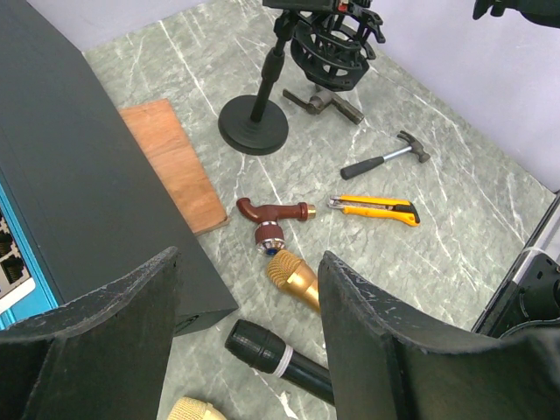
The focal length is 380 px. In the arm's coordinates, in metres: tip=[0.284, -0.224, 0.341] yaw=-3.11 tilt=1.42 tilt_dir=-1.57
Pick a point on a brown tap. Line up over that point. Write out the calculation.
Brown tap: pixel (262, 214)
Spot straight below the gripper: (202, 369)
Error right in the image ≈ 0.062 m
Error up in the image ≈ 0.192 m
Image right, in the arm's axes = (cos(yaw), sin(yaw)) = (cos(-3.11), sin(-3.11)) = (-1.000, -0.032)
Image up, in the arm's axes = (-sin(yaw), cos(yaw)) = (0.032, -1.000)
Move = error right · image right + error up · image up = 0.062 · (-1.000, -0.032) + 0.192 · (0.032, -1.000) = (-0.056, -0.194) m
New position = tip + move = (0.284, -0.224) + (-0.056, -0.194) = (0.228, -0.418) m
Length of the move = √((-0.056)² + (-0.194)²) = 0.202 m
Lined up already (within 0.02 m)? 0.202 ≥ 0.02, so no
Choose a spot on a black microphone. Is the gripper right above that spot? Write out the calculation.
Black microphone: pixel (260, 349)
Spot straight below the gripper: (202, 369)
Error right in the image ≈ 0.059 m
Error up in the image ≈ 0.016 m
Image right, in the arm's axes = (cos(yaw), sin(yaw)) = (cos(-3.11), sin(-3.11)) = (-1.000, -0.032)
Image up, in the arm's axes = (-sin(yaw), cos(yaw)) = (0.032, -1.000)
Move = error right · image right + error up · image up = 0.059 · (-1.000, -0.032) + 0.016 · (0.032, -1.000) = (-0.058, -0.018) m
New position = tip + move = (0.284, -0.224) + (-0.058, -0.018) = (0.226, -0.242) m
Length of the move = √((-0.058)² + (-0.018)²) = 0.061 m
Lined up (within 0.02 m)? 0.061 ≥ 0.02, so no
